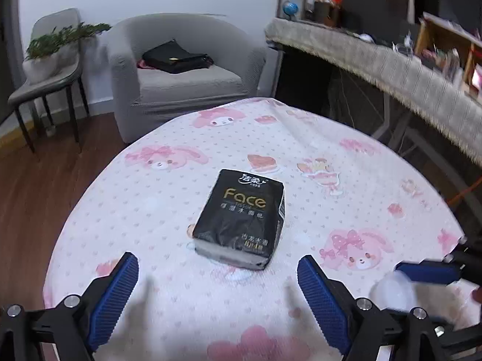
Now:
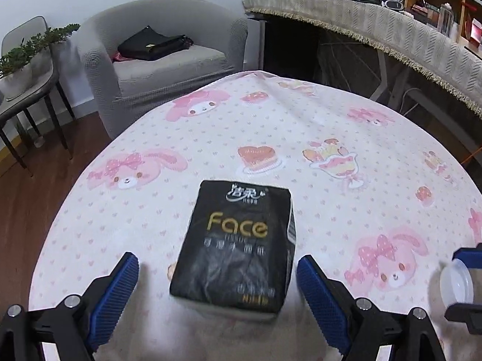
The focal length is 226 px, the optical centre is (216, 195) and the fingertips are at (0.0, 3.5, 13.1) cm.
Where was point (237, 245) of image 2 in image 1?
[243, 210]
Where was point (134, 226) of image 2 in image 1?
[164, 196]
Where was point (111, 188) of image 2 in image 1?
[145, 168]
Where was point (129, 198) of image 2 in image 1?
[161, 176]
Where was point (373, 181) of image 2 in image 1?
[351, 193]
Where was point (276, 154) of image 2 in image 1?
[276, 163]
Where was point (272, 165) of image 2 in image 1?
[272, 170]
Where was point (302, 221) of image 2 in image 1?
[290, 210]
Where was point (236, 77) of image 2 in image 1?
[251, 101]
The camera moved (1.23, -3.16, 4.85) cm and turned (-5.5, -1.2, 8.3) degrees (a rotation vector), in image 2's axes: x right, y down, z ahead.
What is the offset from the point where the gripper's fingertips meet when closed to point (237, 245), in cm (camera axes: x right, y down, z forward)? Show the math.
Match in image 1: (243, 210)
Lens distortion: small
Without the rotation = (243, 210) rotated by (5.5, 1.2, -8.3) degrees = (248, 184)
Disparity in y = 184 - 245 = -61 px
Pixels from centre = 184 - 195 = -11 px
Depth = (focal length * move down - pixels from centre * move ahead) / disparity = (226 * (-3.16) - (-11) * 4.85) / (-61) = (-714.16 - (-53.35)) / (-61) = -660.81 / (-61) = 10.8 cm
Right of the camera = (x - centre x) * depth / focal length = (237 - 216) * 10.8 / 226 = 1.0 cm
Down from the camera = (y - centre y) * depth / focal length = (245 - 195) * 10.8 / 226 = 2.4 cm
From the fingertips = (right, down, depth) - fingertips = (1.0, 2.4, 10.8) - (0.0, 3.5, 13.1) = (1.0, -1.1, -2.3) cm
Would the fingertips close on that exact spot? maybe
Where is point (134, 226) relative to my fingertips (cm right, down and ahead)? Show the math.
Match in image 1: (164, 196)
Lens distortion: small
Without the rotation = (164, 196) rotated by (5.5, 1.2, -8.3) degrees = (168, 182)
Disparity in y = 182 - 226 = -44 px
Pixels from centre = 182 - 195 = -13 px
Depth = (focal length * move down - pixels from centre * move ahead) / disparity = (226 * (-3.16) - (-13) * 4.85) / (-44) = (-714.16 - (-63.05)) / (-44) = -651.11 / (-44) = 14.8 cm
Right of the camera: about -5.7 cm
Down from the camera: about 2.2 cm
From the fingertips = (right, down, depth) - fingertips = (-5.7, 2.2, 14.8) - (0.0, 3.5, 13.1) = (-5.7, -1.3, 1.7) cm
Would the fingertips close on that exact spot? no
